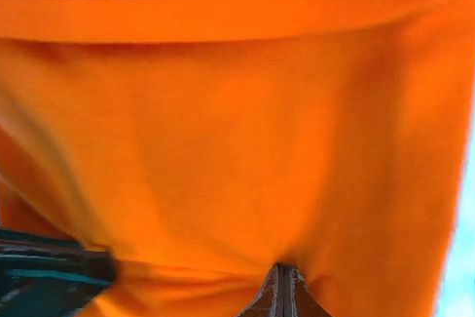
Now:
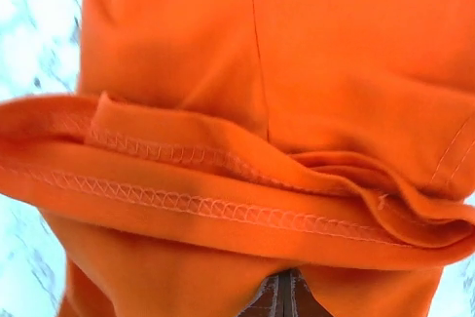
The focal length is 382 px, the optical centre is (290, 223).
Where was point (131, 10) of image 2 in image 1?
out of view
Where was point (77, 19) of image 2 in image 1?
out of view
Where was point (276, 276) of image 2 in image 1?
on the gripper
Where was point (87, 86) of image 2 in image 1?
out of view
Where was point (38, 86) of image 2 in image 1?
out of view
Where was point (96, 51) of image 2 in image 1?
out of view
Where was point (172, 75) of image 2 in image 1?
out of view
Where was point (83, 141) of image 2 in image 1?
out of view
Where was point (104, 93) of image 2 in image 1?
out of view
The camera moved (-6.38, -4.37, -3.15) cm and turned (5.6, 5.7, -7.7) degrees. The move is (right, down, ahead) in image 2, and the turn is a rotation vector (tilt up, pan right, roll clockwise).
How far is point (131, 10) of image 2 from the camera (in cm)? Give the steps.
In image 1: out of view, so can't triangulate
Depth ≈ 13.4 cm
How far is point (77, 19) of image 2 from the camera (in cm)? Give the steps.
In image 1: out of view, so can't triangulate
Depth ≈ 16.3 cm
